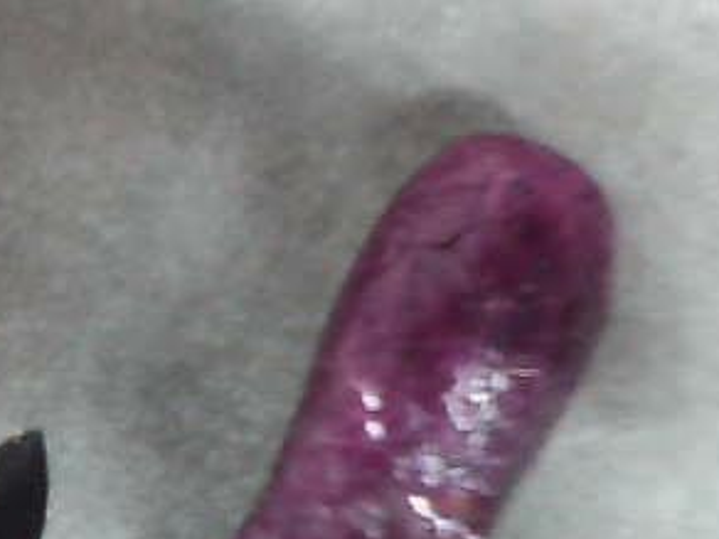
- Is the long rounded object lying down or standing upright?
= Lying down
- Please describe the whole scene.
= A long purple object with a rounded end, which looks like an eggplant, rests on a blurry grey and white surface. Bright reflections show on its skin. A small dark tip, probably part of the gripper, pokes in at the lower left edge.
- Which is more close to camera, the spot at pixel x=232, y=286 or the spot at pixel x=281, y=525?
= spot at pixel x=281, y=525
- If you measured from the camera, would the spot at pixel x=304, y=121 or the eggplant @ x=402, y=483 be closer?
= eggplant @ x=402, y=483
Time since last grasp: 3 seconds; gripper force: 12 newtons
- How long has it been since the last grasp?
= It has been 3 seconds since the last grasp.
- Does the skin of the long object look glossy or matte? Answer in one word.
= Glossy
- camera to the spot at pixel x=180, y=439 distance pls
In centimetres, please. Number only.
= 20.7
